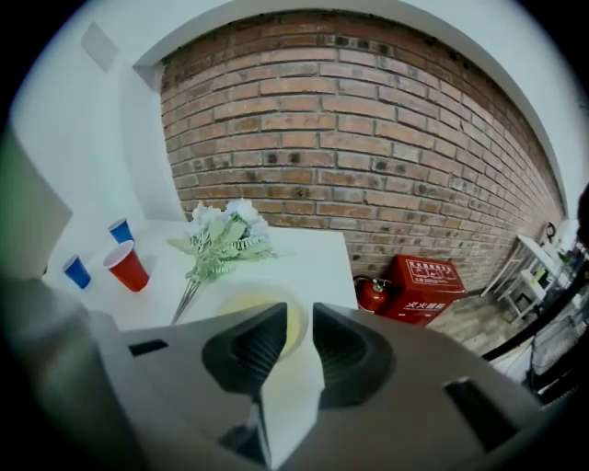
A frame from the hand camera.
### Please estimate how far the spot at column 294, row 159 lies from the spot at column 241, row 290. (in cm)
42 cm.

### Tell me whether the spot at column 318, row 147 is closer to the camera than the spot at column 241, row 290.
Nope.

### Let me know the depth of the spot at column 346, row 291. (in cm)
20 cm.

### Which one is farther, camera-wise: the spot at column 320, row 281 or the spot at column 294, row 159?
The spot at column 294, row 159.

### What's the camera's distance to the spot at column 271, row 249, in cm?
24 cm.

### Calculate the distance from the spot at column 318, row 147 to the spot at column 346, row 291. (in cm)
42 cm.

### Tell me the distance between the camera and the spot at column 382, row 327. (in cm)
6 cm.

